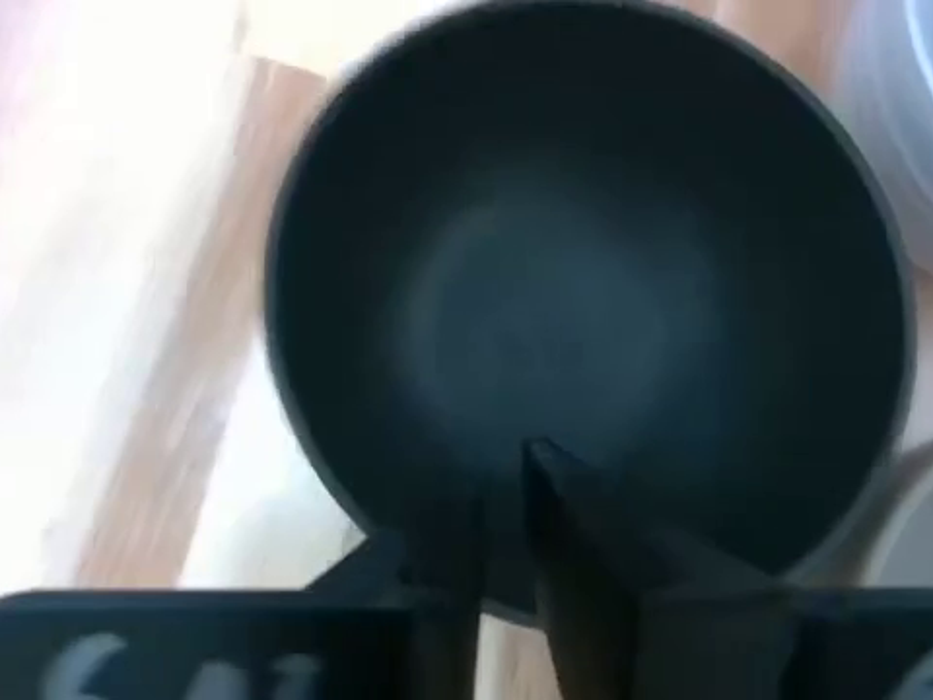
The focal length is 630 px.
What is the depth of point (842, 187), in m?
0.157
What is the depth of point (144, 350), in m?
0.195
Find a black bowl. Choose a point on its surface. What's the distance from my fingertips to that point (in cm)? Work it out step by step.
Where the fingertips would meet: pixel (499, 466), depth ≈ 11.0 cm
Black bowl: pixel (584, 265), depth ≈ 19.6 cm
Forward = object depth - fingertip depth = 19.6 - 11.0 = 8.6 cm
Right of the fingertips ≈ 3.4 cm
Down from the fingertips ≈ -4.7 cm
Straight-line distance = sqrt(forward^2 + right^2 + down^2) = sqrt(8.6^2 + 3.4^2 + (-4.7)^2) = 10.4 cm
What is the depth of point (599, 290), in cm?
19.6
